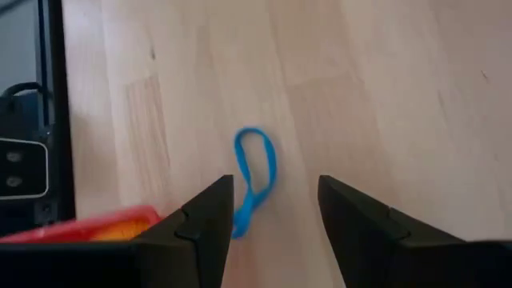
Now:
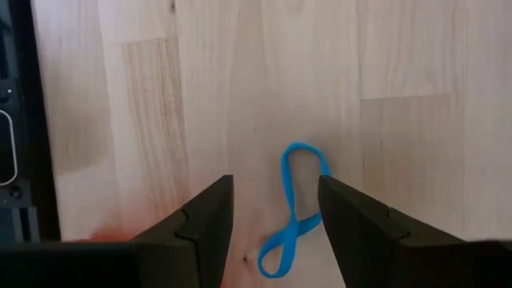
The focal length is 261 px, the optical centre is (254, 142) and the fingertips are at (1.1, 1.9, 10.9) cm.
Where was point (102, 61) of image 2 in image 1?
[109, 99]
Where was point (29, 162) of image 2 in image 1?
[57, 182]
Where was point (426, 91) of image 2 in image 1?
[333, 74]
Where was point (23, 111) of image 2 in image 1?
[56, 143]
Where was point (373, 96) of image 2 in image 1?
[296, 83]
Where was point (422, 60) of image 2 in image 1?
[325, 53]
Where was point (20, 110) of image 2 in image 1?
[54, 143]
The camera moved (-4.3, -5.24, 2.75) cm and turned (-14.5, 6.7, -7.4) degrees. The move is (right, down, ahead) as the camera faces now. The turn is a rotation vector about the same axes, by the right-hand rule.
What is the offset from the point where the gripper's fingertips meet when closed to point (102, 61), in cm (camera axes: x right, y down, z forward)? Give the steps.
Match in image 1: (109, 99)
Lens distortion: small
Without the rotation = (109, 99) rotated by (14.5, -6.7, 7.4) degrees = (62, -5)
Disparity in y = -5 - 61 = -66 px
Pixels from centre = -5 - 142 = -147 px
Depth = (focal length × move down - pixels from centre × move ahead) / disparity = (261 × (-5.24) - (-147) × 2.75) / (-66) = (-1367.64 - (-404.25)) / (-66) = -963.39 / (-66) = 14.6 cm
Right of the camera = (x - centre x) × depth / focal length = (102 - 254) × 14.6 / 261 = -8.5 cm
Down from the camera = (y - centre y) × depth / focal length = (61 - 142) × 14.6 / 261 = -4.5 cm
From the fingertips = (right, down, depth) - fingertips = (-8.5, -4.5, 14.6) - (1.1, 1.9, 10.9) = (-9.6, -6.4, 3.7) cm
Between the fingers? no
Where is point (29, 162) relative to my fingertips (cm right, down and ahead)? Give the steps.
Match in image 1: (57, 182)
Lens distortion: small
Without the rotation = (57, 182) rotated by (14.5, -6.7, 7.4) degrees = (3, 86)
Disparity in y = 86 - 162 = -76 px
Pixels from centre = 86 - 142 = -56 px
Depth = (focal length × move down - pixels from centre × move ahead) / disparity = (261 × (-5.24) - (-56) × 2.75) / (-76) = (-1367.64 - (-154)) / (-76) = -1213.64 / (-76) = 16.0 cm
Right of the camera ≈ -14.0 cm
Down from the camera ≈ 1.3 cm
From the fingertips = (right, down, depth) - fingertips = (-14.0, 1.3, 16.0) - (1.1, 1.9, 10.9) = (-15.1, -0.6, 5.1) cm
Between the fingers? no
